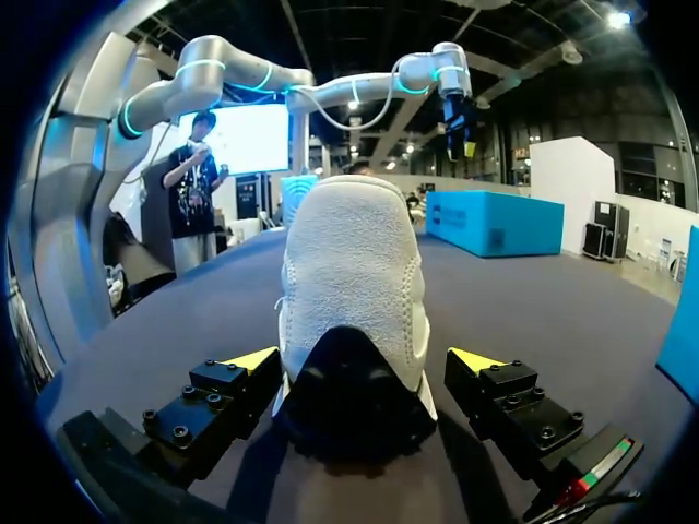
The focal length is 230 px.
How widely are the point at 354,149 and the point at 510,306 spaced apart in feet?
24.587

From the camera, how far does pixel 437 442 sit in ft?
0.305

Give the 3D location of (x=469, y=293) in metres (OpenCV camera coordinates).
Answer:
(0.138, 0.033, 0.281)

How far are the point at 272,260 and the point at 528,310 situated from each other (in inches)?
18.35

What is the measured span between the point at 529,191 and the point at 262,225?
6308 millimetres

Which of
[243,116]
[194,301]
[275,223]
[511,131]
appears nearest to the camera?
[194,301]

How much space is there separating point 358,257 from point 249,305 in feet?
0.773

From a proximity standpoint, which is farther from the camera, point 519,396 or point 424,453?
point 424,453

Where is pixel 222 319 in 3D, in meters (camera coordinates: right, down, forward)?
(-0.162, 0.058, 0.221)

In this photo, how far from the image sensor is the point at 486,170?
5718mm

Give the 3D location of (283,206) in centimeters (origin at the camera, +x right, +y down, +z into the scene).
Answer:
(-116.6, -88.5, 308.5)

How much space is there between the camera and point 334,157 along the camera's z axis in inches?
257.65

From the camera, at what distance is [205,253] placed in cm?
137.5

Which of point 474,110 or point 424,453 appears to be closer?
point 424,453

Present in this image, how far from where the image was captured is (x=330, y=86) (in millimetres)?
555

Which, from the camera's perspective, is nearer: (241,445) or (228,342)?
(241,445)

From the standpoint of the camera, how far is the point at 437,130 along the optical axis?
6.118m

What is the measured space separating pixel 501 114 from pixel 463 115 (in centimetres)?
686.5

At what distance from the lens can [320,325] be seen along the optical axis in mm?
72

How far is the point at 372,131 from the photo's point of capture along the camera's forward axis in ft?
21.805

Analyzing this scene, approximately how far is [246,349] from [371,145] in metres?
7.762

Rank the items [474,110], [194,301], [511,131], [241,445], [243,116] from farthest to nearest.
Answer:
[511,131]
[243,116]
[474,110]
[194,301]
[241,445]

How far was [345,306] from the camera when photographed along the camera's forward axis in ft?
0.243
